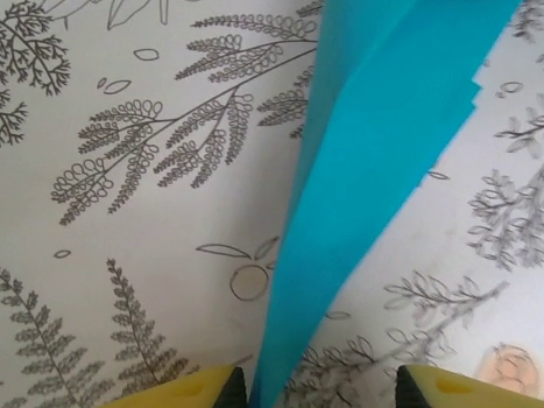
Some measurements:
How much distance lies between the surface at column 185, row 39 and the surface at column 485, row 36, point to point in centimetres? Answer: 7.6
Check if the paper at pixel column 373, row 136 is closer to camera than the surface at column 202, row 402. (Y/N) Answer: N
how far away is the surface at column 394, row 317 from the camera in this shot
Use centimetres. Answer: 10.3
